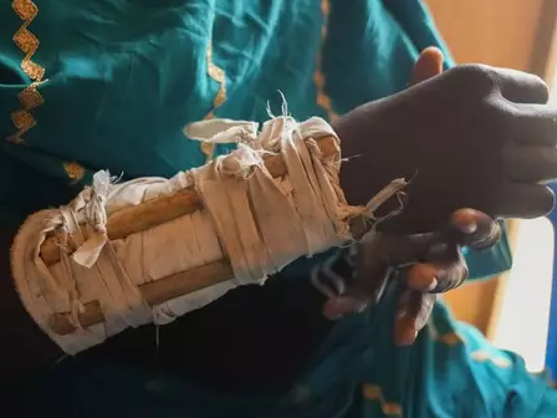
<question>please estimate depth for the bandage wrap
Report lengths in mm. No need to be exact. Leave out the unit.</question>
<answer>611</answer>
<question>I want to know how far the spot at pixel column 47, row 90 is from the camera. Report lengths in mm. No need to be exact. Leave out the unit.</question>
<answer>628</answer>
<question>what depth is the spot at pixel column 269, row 29 at
Report lengths in mm. No need to be exact. Leave out the unit.</question>
<answer>738</answer>
<question>Where along the depth axis is the spot at pixel column 157, row 66, counting from the camera? Report lengths in mm. No need to be exact. Leave out the unit.</question>
<answer>657</answer>
<question>Camera distance of the spot at pixel column 437, row 142? Report lengths in mm. No need to be exact. Leave out the unit.</question>
<answer>623</answer>
<question>Please give distance of the spot at pixel column 157, row 66 from the bandage wrap at column 190, row 238. Report lengths in mm. No need to be exact. Leave out the unit.</question>
<answer>99</answer>
<question>How far do you reckon the spot at pixel column 437, row 142 is from the spot at pixel column 47, row 90? Report lengths in mm. No need to be exact. Leave out the unit.</question>
<answer>192</answer>
